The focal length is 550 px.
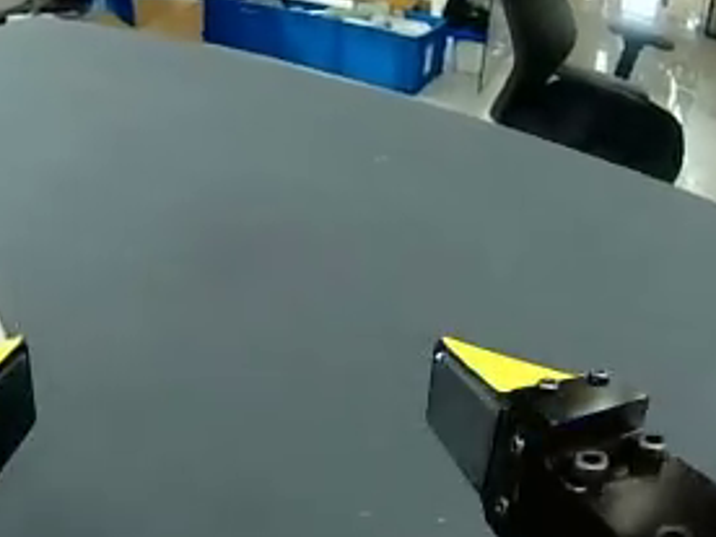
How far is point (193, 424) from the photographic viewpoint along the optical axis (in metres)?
0.278

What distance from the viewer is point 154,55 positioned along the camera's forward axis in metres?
0.663

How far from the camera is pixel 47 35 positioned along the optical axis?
0.731m

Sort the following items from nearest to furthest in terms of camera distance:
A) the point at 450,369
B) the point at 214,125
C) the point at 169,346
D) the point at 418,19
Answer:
the point at 450,369 < the point at 169,346 < the point at 214,125 < the point at 418,19

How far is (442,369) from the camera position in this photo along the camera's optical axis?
0.116 metres

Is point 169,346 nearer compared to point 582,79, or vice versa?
point 169,346

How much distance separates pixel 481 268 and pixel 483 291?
0.025 metres

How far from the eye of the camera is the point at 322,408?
0.296 m

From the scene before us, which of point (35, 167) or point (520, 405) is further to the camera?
point (35, 167)

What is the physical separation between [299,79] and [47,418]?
0.493 metres

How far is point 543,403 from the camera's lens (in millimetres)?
85

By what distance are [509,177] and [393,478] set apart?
0.311 meters

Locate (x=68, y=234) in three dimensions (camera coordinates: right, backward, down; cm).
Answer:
(-22.0, -37.7, -2.0)

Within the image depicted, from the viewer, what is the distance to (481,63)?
234.9 centimetres

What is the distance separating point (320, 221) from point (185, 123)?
0.683 feet

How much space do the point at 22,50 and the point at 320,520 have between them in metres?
0.791

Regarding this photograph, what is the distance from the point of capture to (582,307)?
14.51 inches

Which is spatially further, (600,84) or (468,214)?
(600,84)

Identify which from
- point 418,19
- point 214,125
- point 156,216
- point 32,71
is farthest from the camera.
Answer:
point 418,19

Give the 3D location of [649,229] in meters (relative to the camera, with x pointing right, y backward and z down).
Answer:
(0.265, -0.443, -0.021)

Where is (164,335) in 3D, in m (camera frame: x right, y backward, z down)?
(-0.116, -0.321, 0.044)

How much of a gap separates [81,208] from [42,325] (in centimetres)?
13.1

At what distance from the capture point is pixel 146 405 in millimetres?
282
